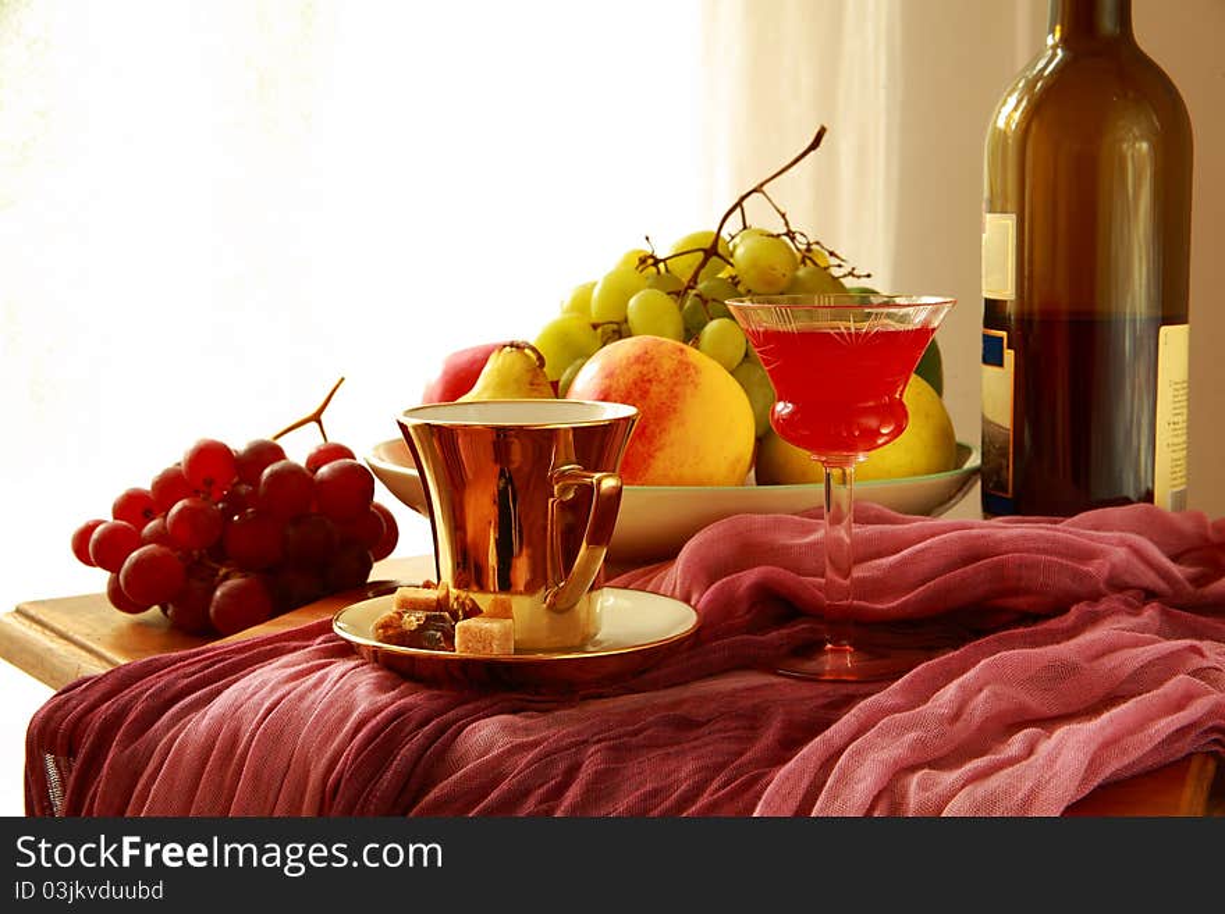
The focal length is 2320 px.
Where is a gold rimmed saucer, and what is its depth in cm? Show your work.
Position in the image: (571, 668)
Opposite edges: (359, 654), (696, 626)
Apparent size = sqrt((696 - 359)**2 + (654 - 626)**2) = 338 px
True size ~ 10.8 cm
Distance = focal length * true size / apparent size = 2320 * 10.8 / 338 = 74.1 cm
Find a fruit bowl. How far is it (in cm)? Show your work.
Position in the image: (705, 507)
Opposite edges: (370, 469), (959, 498)
Apparent size = sqrt((959 - 370)**2 + (498 - 469)**2) = 590 px
True size ~ 22.7 cm
Distance = focal length * true size / apparent size = 2320 * 22.7 / 590 = 89.3 cm
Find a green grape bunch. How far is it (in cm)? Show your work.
Position in the image: (698, 294)
Opposite edges: (539, 349), (831, 249)
Apparent size = sqrt((831 - 539)**2 + (349 - 249)**2) = 309 px
True size ~ 13.4 cm
Distance = focal length * true size / apparent size = 2320 * 13.4 / 309 = 100.6 cm
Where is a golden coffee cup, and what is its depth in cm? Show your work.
Position in the image: (522, 505)
Opposite edges: (492, 399), (567, 647)
Apparent size = sqrt((567 - 492)**2 + (647 - 399)**2) = 259 px
True size ~ 8.3 cm
Distance = focal length * true size / apparent size = 2320 * 8.3 / 259 = 74.3 cm
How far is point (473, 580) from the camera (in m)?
0.751
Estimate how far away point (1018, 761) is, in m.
0.663
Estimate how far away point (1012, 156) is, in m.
0.913
